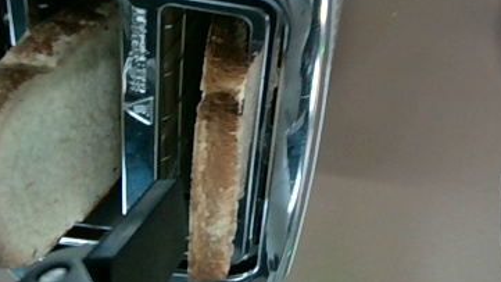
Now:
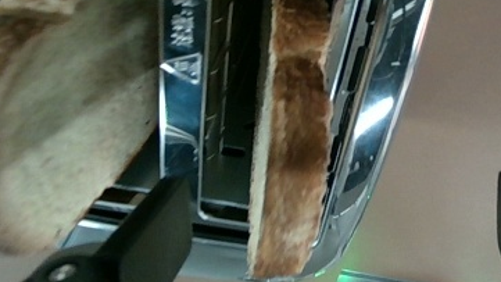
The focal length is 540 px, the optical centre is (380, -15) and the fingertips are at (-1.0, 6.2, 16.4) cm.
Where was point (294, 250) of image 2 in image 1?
[218, 244]
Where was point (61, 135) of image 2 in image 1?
[42, 165]
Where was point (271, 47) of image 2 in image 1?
[202, 86]
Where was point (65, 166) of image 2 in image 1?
[44, 193]
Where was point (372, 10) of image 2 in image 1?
[280, 58]
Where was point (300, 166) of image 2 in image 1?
[217, 169]
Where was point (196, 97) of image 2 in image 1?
[150, 136]
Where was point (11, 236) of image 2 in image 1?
out of view
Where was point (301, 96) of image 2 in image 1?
[219, 117]
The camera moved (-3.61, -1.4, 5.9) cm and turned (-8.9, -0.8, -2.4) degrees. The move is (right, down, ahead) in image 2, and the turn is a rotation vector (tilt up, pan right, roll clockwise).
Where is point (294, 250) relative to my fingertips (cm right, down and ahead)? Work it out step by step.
Match in image 1: (218, 244)
Lens distortion: small
Without the rotation = (218, 244) rotated by (8.9, 0.8, 2.4) degrees = (227, 140)
Shift in y = 140 − 250 = -110 px
Pixels from centre = 140 − (-15) = 155 px
Depth = (focal length × move down − pixels from centre × move ahead) ÷ shift = (540 × (-1.4) − 155 × 5.9) ÷ (-110) = (-756 − 914.5) ÷ (-110) = -1670.5 ÷ (-110) = 15.2 cm
Right of the camera = (x − centre x) × depth ÷ focal length = (294 − 380) × 15.2 ÷ 540 = -2.4 cm
Down from the camera = (y − centre y) × depth ÷ focal length = (250 − (-15)) × 15.2 ÷ 540 = 7.5 cm
Offset = (right, down, depth) − fingertips = (-2.4, 7.5, 15.2) − (-1.0, 6.2, 16.4) = (-1.4, 1.3, -1.2) cm
If I closed now, would that point be between the fingertips? maybe
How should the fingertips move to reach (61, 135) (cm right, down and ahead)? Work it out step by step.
Match in image 1: (42, 165)
Lens distortion: small
Without the rotation = (42, 165) rotated by (8.9, 0.8, 2.4) degrees = (59, 61)
Shift in y = 61 − 135 = -74 px
Pixels from centre = 61 − (-15) = 76 px
Depth = (focal length × move down − pixels from centre × move ahead) ÷ shift = (540 × (-1.4) − 76 × 5.9) ÷ (-74) = (-756 − 448.4) ÷ (-74) = -1204.4 ÷ (-74) = 16.3 cm
Right of the camera ≈ -9.8 cm
Down from the camera ≈ 4.6 cm
Offset = (right, down, depth) − fingertips = (-9.8, 4.6, 16.3) − (-1.0, 6.2, 16.4) = (-8.8, -1.6, -0.1) cm
If I closed now, would that point be between the fingertips? no
